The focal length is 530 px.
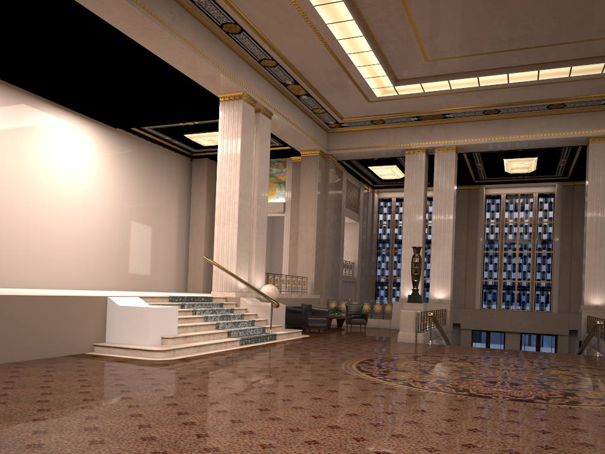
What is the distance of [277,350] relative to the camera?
10.3 meters

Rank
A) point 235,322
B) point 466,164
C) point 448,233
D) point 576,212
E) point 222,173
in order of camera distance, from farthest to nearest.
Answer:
point 576,212
point 466,164
point 448,233
point 222,173
point 235,322

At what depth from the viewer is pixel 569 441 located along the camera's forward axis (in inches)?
168

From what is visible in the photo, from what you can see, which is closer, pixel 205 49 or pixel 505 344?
pixel 205 49

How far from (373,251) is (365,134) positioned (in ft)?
26.4

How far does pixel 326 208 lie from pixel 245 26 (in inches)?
337

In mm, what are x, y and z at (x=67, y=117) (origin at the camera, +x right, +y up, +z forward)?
(-6968, 3222, 16195)

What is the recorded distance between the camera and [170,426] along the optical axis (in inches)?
169

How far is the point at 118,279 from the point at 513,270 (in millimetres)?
17081

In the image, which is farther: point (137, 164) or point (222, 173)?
point (137, 164)

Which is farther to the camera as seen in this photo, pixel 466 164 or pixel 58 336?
pixel 466 164

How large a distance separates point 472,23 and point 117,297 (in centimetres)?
984

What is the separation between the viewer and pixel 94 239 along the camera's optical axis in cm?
1694

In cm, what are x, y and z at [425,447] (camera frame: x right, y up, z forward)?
(95, -170, 394)

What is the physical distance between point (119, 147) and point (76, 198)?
268cm

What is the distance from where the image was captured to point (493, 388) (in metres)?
6.80

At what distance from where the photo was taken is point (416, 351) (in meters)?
11.1

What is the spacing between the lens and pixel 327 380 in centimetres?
688

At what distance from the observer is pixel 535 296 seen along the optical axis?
23640mm

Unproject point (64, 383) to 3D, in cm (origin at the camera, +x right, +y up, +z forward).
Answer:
(-278, -182, 603)

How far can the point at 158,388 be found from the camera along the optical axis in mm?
5909

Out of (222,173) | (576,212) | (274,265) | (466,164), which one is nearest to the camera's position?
(222,173)

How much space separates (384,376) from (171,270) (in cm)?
1449
